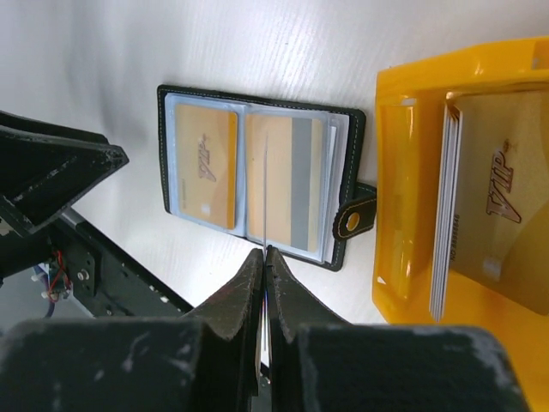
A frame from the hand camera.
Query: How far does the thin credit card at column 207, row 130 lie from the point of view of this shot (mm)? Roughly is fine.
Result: Maybe 231 mm.
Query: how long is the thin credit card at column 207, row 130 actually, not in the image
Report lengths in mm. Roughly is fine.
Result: I'd say 84 mm.
